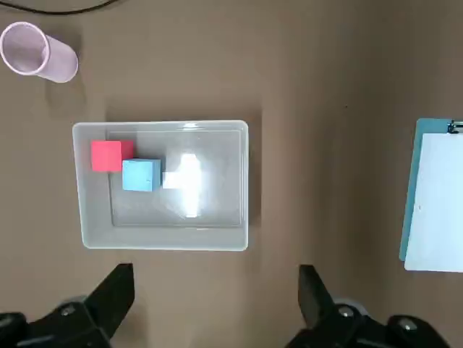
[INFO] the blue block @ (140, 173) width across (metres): 0.075
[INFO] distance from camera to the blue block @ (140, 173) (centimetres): 55.6
